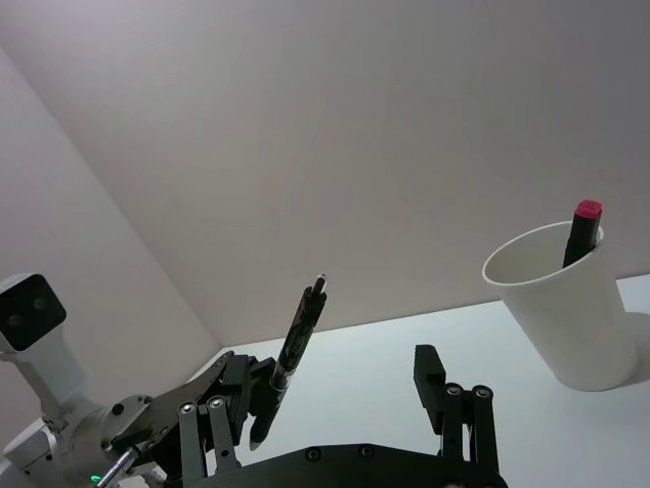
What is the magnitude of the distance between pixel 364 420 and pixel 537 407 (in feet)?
0.59

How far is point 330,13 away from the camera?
408 mm

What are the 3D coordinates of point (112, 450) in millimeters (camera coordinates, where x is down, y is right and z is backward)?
(143, -148, -275)

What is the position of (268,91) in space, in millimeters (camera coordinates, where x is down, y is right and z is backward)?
(-190, -70, -500)

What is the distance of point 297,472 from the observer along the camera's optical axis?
4.48 inches

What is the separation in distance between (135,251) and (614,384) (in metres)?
0.84

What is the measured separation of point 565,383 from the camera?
0.32 m

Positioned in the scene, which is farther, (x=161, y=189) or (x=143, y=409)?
(x=161, y=189)

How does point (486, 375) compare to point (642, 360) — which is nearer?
point (642, 360)

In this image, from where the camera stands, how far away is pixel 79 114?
29.89 inches

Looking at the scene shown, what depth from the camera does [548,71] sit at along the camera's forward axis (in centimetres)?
33.6

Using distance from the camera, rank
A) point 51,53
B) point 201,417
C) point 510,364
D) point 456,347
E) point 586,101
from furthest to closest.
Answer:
1. point 51,53
2. point 456,347
3. point 510,364
4. point 586,101
5. point 201,417

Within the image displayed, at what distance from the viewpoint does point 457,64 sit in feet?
1.22

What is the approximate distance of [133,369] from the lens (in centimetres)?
79.4

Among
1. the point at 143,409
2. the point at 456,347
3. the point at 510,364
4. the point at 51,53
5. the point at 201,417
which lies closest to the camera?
the point at 201,417

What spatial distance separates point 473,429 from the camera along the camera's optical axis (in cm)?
14.2

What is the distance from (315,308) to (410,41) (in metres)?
0.31

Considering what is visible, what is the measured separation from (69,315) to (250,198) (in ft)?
1.39

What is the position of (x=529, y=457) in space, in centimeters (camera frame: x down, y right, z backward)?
(15.6, 14.9, -29.2)

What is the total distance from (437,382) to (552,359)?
0.19 metres

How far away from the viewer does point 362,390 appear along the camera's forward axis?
0.49 meters

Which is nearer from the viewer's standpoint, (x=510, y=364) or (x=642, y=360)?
(x=642, y=360)

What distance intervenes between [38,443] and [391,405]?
0.32 meters
